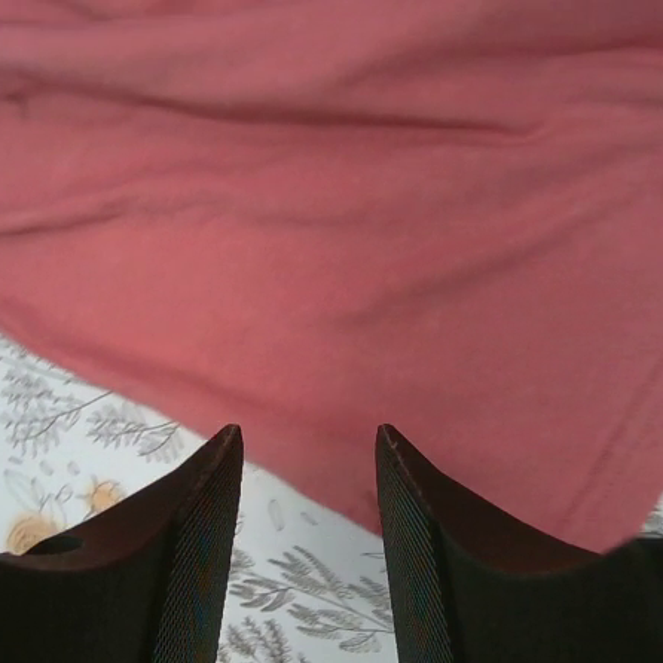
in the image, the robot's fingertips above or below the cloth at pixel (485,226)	below
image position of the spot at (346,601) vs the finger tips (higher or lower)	lower
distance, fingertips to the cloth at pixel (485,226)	9.1 centimeters
